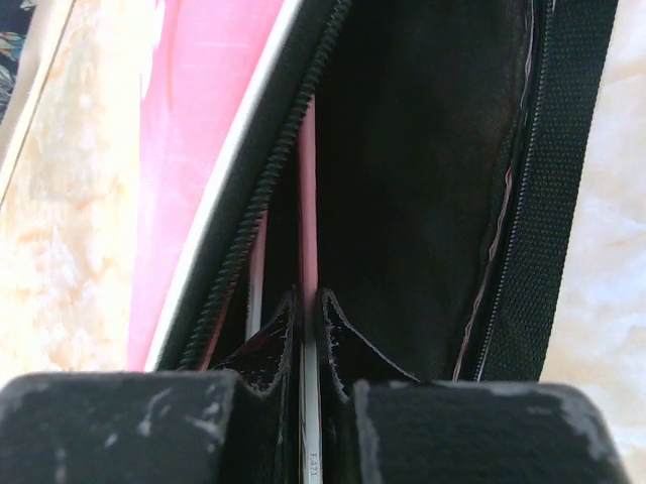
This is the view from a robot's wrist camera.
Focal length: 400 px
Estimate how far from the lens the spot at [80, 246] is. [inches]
12.4
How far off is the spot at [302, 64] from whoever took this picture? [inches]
3.9
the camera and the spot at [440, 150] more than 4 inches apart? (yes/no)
Yes.
